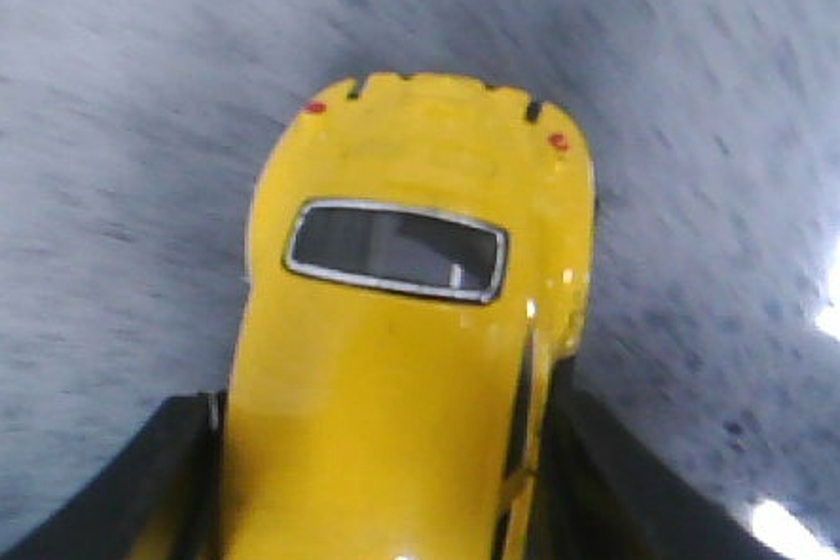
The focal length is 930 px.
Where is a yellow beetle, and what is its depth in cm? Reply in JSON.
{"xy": [421, 221], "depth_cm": 11.1}
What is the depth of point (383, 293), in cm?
10.9
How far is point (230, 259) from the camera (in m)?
0.175
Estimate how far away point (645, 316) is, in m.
0.153
